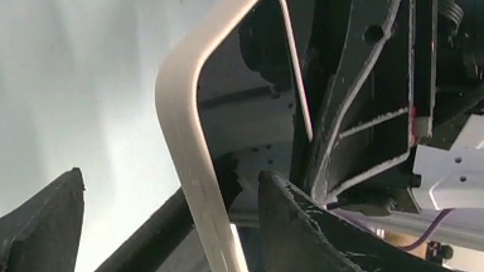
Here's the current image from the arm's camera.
Prompt: For alignment with the phone, what lateral step should the arm take?
Response: The left-right offset of the phone with respect to the end effector is 18 mm to the right.

Prompt: How far ahead, along the approach direction, is the phone from the gripper fingers?
Response: Measured along the approach axis, the fingertips are short of the phone by 20 mm.

